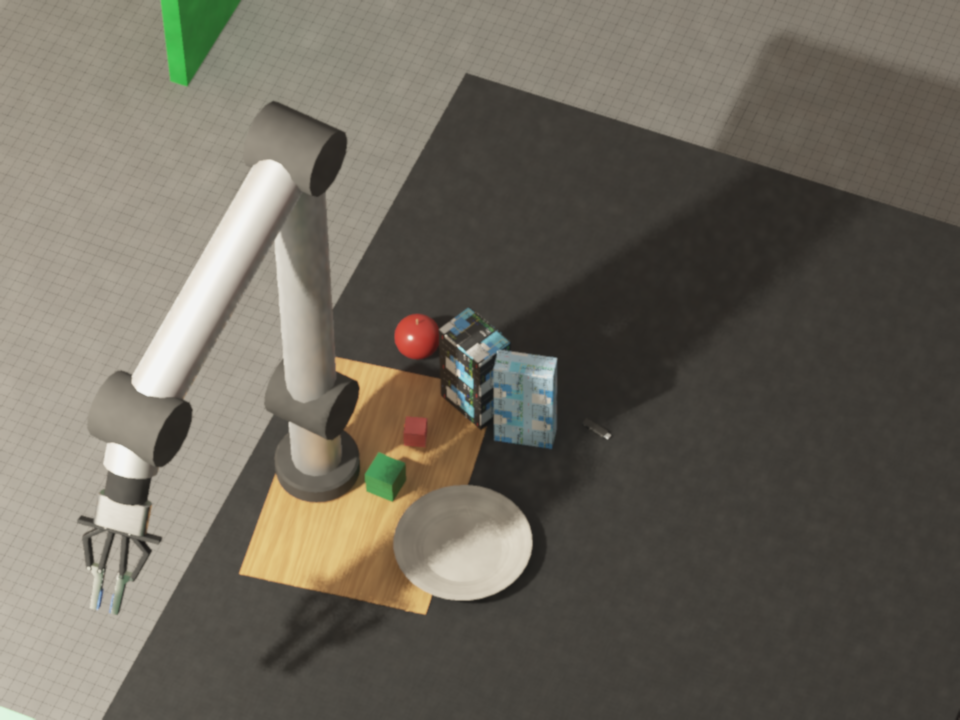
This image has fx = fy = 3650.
farthest of the spot at pixel (302, 64) and the block at pixel (415, 431): spot at pixel (302, 64)
the block at pixel (415, 431) to the cube at pixel (385, 477) straight line (cm): 10
the spot at pixel (192, 98) vs the box at pixel (525, 399) farther: spot at pixel (192, 98)
camera depth of the cube at pixel (385, 477) (cm): 534
the spot at pixel (479, 320) distance from lens (cm): 536
depth reading for the spot at pixel (482, 19) (cm): 685
Euclidean distance the spot at pixel (256, 425) to the box at pixel (525, 399) (cm): 106
direct distance the spot at pixel (192, 98)–the spot at pixel (479, 320) (cm): 154
